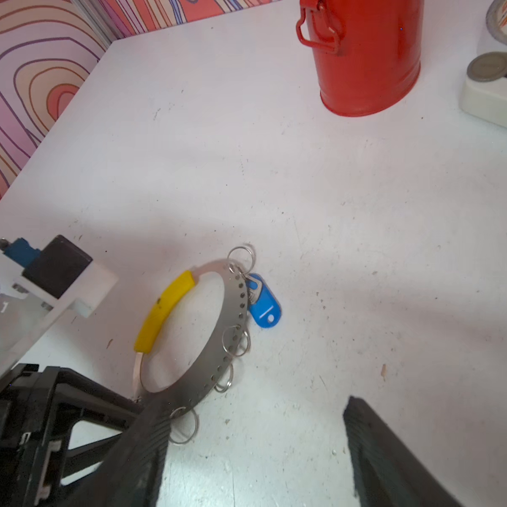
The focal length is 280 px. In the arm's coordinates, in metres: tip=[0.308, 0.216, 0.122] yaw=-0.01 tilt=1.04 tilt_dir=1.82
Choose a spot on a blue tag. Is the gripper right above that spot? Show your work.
Blue tag: at (265, 309)
Going straight down, the gripper lands at: (318, 419)
Offset right in the picture ≈ -0.033 m
Offset up in the picture ≈ 0.072 m
Picture right, in the arm's axes = (cos(yaw), sin(yaw)) = (cos(-0.01), sin(-0.01)) = (1.000, -0.010)
Picture up, in the arm's axes = (-sin(yaw), cos(yaw)) = (0.010, 1.000)
Move = offset right × picture right + offset up × picture up = -0.033 × (1.000, -0.010) + 0.072 × (0.010, 1.000) = (-0.032, 0.072) m
Goal = tip + move = (0.308, 0.216) + (-0.032, 0.072) = (0.276, 0.288) m
Length of the move = √((-0.032)² + 0.072²) = 0.079 m
Lined up (within 0.02 m)? 0.079 ≥ 0.02, so no
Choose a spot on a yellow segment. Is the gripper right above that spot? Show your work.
Yellow segment: at (183, 284)
Going straight down, the gripper lands at: (318, 419)
Offset right in the picture ≈ -0.111 m
Offset up in the picture ≈ 0.105 m
Picture right, in the arm's axes = (cos(yaw), sin(yaw)) = (cos(-0.01), sin(-0.01)) = (1.000, -0.010)
Picture up, in the arm's axes = (-sin(yaw), cos(yaw)) = (0.010, 1.000)
Move = offset right × picture right + offset up × picture up = -0.111 × (1.000, -0.010) + 0.105 × (0.010, 1.000) = (-0.110, 0.106) m
Goal = tip + move = (0.308, 0.216) + (-0.110, 0.106) = (0.198, 0.322) m
Length of the move = √((-0.110)² + 0.106²) = 0.153 m
Lined up (within 0.02 m)? 0.153 ≥ 0.02, so no
